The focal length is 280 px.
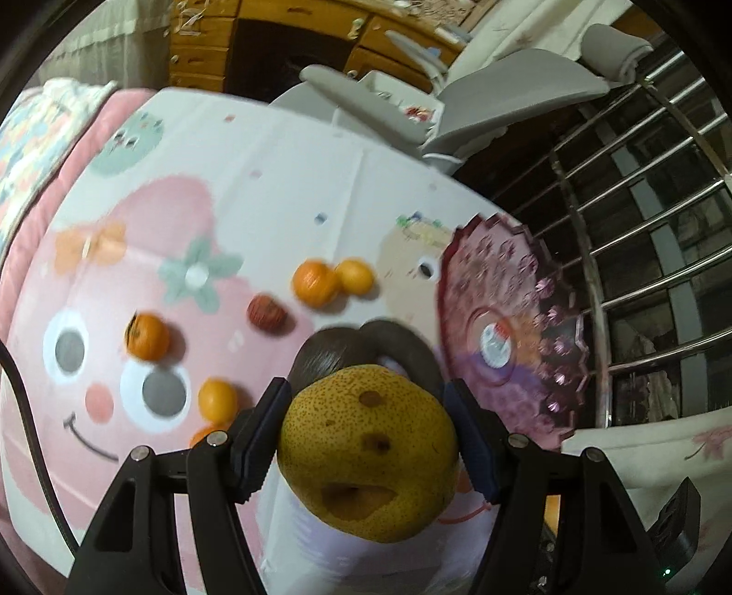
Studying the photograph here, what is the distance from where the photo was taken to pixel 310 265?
0.740 feet

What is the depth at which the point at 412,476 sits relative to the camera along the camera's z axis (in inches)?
2.96

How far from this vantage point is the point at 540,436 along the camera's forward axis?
0.240 metres

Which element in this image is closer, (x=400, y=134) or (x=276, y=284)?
(x=276, y=284)

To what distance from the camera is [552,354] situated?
0.322 metres

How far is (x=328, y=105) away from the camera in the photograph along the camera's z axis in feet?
2.104

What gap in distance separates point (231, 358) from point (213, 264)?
0.278 ft

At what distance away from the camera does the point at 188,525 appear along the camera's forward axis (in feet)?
0.461

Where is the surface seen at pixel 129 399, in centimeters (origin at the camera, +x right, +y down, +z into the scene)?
(-19.2, 8.0, 15.9)

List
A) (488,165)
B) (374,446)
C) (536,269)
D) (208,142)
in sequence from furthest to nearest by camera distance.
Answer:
(488,165) → (536,269) → (208,142) → (374,446)

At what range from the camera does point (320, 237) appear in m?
0.275

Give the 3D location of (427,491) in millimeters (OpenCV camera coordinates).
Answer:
(20, 63, 75)

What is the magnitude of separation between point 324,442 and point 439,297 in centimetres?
16.2

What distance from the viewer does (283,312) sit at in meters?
0.216

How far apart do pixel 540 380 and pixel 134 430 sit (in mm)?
445

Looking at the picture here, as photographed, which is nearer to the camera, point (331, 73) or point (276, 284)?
point (276, 284)

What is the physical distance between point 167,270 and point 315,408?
0.208m
